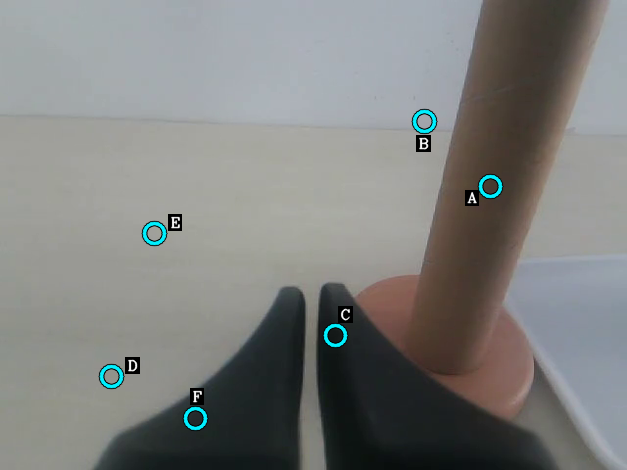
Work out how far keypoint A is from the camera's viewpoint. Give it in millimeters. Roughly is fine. ~233 mm
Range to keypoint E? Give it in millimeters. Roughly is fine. ~470 mm
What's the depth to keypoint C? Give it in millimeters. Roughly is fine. ~90 mm
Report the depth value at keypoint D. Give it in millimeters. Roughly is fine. ~330 mm
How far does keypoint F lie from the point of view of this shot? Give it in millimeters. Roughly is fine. ~61 mm
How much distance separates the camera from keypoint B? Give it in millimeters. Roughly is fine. ~694 mm
